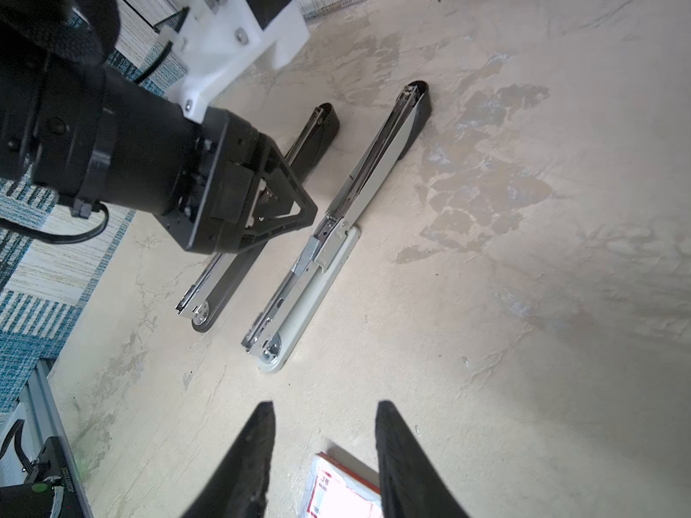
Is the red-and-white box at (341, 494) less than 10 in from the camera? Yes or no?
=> yes
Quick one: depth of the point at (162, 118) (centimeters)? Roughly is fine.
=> ~13 cm
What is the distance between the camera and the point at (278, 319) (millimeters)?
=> ~258 mm
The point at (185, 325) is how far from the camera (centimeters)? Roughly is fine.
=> ~36 cm
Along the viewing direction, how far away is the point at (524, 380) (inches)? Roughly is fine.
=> ~7 in
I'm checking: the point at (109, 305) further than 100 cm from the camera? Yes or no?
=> no
